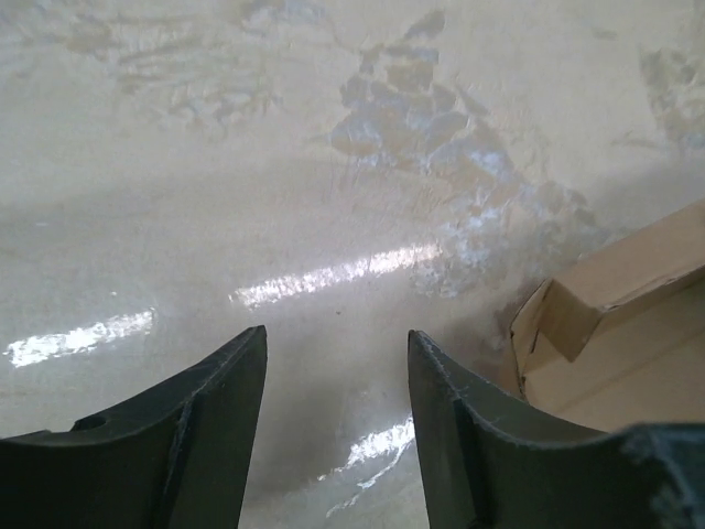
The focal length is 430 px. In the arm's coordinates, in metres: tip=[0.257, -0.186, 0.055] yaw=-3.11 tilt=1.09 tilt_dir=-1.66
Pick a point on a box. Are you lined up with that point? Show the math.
Box: at (606, 349)
Going straight down, the gripper lands at: (315, 346)
Gap right in the image: about 0.158 m
Gap up in the image: about 0.000 m
Image right, in the arm's axes = (cos(yaw), sin(yaw)) = (cos(-3.11), sin(-3.11)) = (-1.000, -0.032)
Image up, in the arm's axes = (-sin(yaw), cos(yaw)) = (0.032, -1.000)
Move = gap right * image right + gap up * image up = 0.158 * (-1.000, -0.032) + 0.000 * (0.032, -1.000) = (-0.158, -0.005) m
New position = tip + move = (0.257, -0.186) + (-0.158, -0.005) = (0.099, -0.191) m
Length of the move = sqrt((-0.158)^2 + (-0.005)^2) = 0.158 m
Lined up (within 0.02 m)? 0.158 >= 0.02, so no
